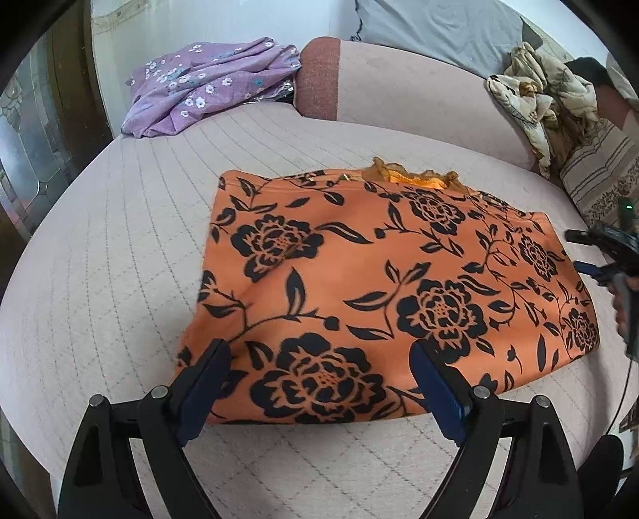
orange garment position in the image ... (x=360, y=288)
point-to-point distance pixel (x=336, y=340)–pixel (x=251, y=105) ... 526 mm
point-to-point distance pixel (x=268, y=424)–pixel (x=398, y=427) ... 88 mm
